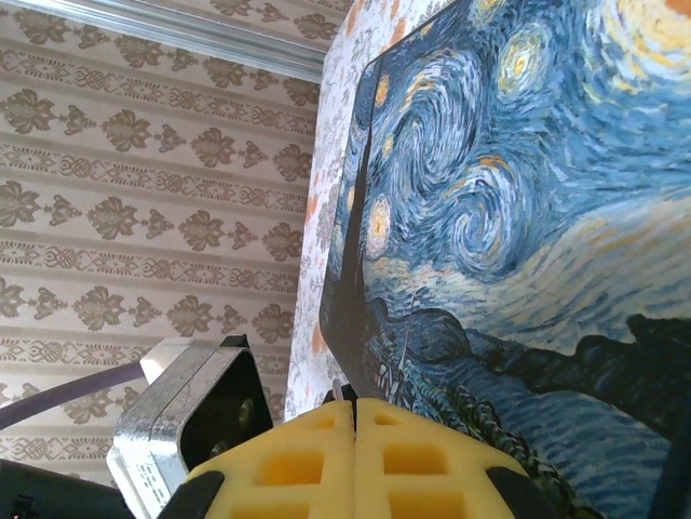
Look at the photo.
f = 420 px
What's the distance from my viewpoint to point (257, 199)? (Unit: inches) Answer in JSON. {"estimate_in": 28.7}
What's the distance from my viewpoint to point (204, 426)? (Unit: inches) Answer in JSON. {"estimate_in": 4.7}
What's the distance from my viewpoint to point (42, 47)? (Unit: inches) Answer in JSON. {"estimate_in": 25.2}
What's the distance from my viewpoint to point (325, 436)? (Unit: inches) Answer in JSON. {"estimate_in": 2.9}
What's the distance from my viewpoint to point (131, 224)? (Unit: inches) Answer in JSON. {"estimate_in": 26.3}
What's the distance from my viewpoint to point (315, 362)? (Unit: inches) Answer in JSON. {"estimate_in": 19.6}
